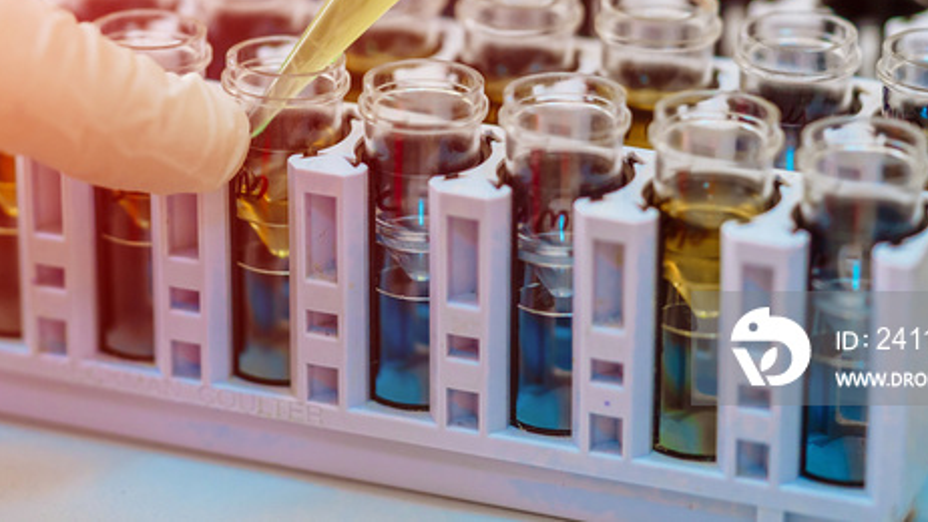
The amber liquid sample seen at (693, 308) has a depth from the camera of 0.29 m.
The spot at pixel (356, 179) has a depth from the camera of 0.29 m.
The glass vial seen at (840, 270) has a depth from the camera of 0.28 m.
